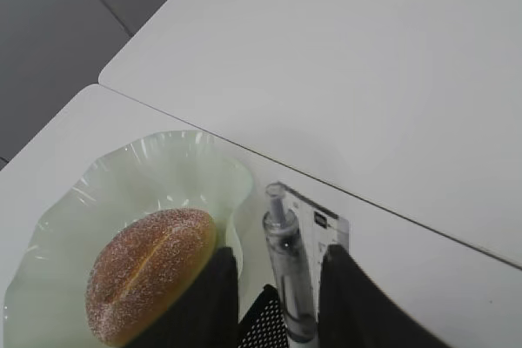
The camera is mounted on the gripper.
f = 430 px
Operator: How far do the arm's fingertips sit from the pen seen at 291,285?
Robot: 1.1 cm
